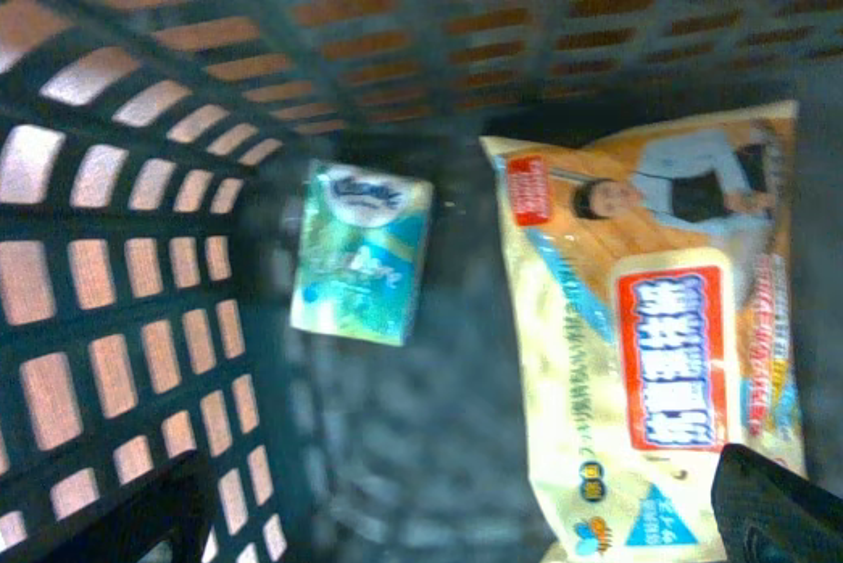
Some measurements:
Which side would I find the red label located at column 527, row 171 on relative to my fingers, left or right?
=> Right.
Quick one: fingertip distance to the bag located at column 647, row 215? No need to be exact.
=> ~154 mm.
What is the projected distance from the fingertips to the red label located at column 527, row 171 along the approach direction? No need to be exact.
=> ~144 mm.
vertical offset of the red label located at column 527, row 171 from the tool axis in the gripper's own frame? No need to be exact.
=> Up by 22 mm.
